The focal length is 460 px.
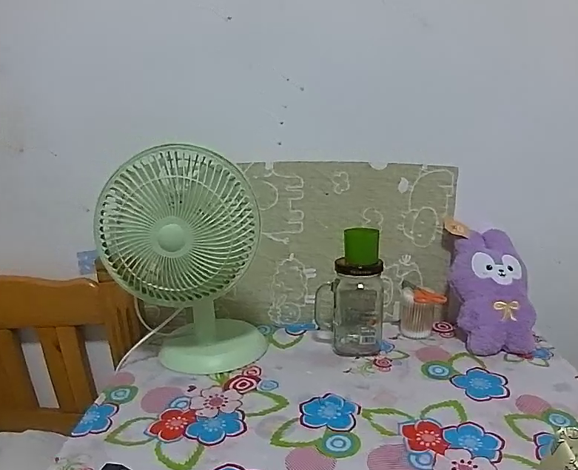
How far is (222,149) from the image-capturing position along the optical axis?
2.471 ft

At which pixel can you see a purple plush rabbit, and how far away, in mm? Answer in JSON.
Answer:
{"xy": [494, 295], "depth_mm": 654}

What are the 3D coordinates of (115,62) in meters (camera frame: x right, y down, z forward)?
(-0.302, -0.316, 0.725)

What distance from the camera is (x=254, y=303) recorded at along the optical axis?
0.800m

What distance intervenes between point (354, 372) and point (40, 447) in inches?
19.26

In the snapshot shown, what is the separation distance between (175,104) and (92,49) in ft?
0.651

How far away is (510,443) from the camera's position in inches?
16.59

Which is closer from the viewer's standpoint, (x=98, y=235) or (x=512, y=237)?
(x=98, y=235)

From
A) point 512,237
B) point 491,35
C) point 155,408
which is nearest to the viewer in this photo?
point 155,408

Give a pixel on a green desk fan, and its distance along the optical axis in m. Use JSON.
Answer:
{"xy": [180, 266], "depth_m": 0.556}

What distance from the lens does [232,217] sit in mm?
557

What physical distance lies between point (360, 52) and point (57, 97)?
532 mm

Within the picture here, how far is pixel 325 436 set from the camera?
46.4cm

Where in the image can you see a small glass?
(420, 314)

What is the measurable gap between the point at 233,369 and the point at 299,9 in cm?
58.9

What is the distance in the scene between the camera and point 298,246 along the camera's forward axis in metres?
0.781

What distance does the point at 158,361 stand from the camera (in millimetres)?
666

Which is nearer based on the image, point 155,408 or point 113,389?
point 155,408

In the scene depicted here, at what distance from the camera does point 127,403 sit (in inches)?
21.44

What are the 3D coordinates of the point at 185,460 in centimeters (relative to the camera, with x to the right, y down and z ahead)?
(-11.4, 23.1, 43.0)
